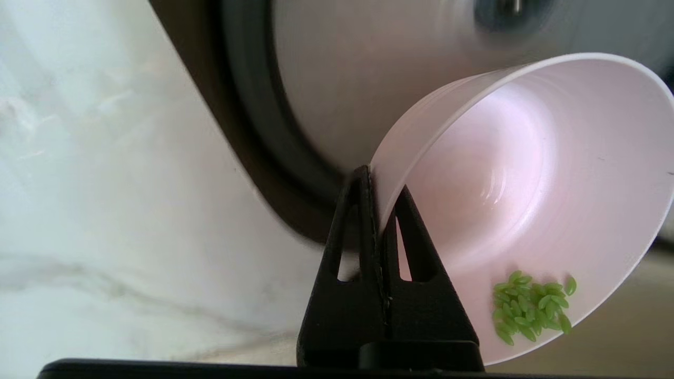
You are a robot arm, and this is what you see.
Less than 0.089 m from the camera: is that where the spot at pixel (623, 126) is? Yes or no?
No
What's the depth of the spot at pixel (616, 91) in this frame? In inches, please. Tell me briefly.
In camera coordinates, the spot at pixel (616, 91) has a depth of 5.1 in.
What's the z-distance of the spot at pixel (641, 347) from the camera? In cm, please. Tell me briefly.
The distance between the lens and the spot at pixel (641, 347) is 23.7 cm.
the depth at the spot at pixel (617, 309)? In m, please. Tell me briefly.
From the viewpoint of this photo, the spot at pixel (617, 309) is 0.235 m away.
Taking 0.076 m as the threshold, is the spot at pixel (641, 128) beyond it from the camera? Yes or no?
Yes
